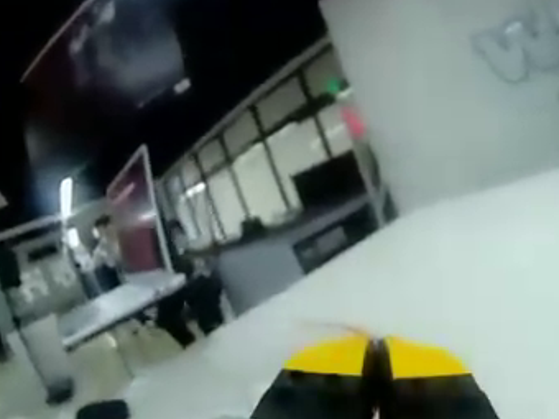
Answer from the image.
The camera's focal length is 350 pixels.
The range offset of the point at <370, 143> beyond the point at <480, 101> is 0.61 m.
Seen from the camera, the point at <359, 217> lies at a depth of 2.74 m.
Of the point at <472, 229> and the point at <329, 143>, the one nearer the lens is the point at <472, 229>.
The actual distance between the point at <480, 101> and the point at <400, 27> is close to 0.90 m.
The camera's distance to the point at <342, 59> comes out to 2.77 m.
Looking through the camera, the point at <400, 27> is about 2.42 m away.
